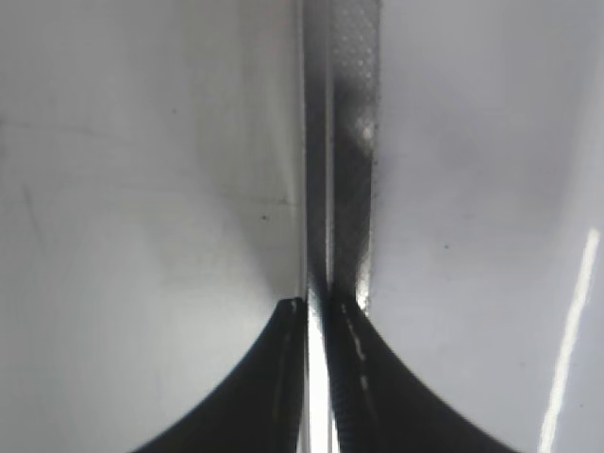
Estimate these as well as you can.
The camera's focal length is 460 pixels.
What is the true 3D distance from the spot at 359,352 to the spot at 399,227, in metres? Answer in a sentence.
The 3D distance between the spot at 359,352 and the spot at 399,227 comes to 0.040 metres.
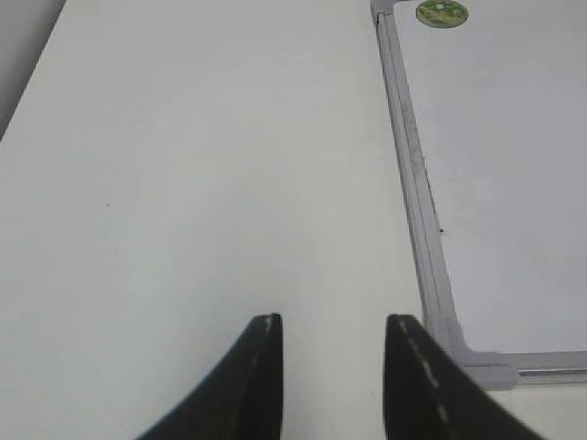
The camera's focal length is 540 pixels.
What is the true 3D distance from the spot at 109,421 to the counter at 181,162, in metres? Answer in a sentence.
The 3D distance between the spot at 109,421 and the counter at 181,162 comes to 0.214 metres.
